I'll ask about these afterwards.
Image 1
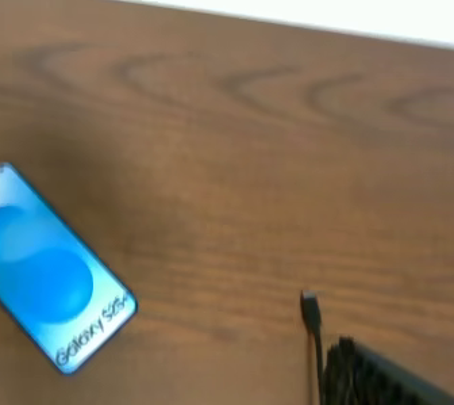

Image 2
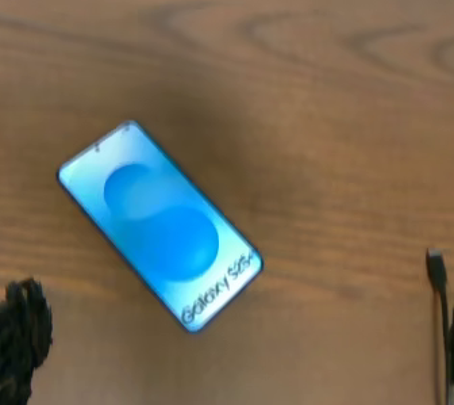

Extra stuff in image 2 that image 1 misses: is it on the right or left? left
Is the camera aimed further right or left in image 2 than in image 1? left
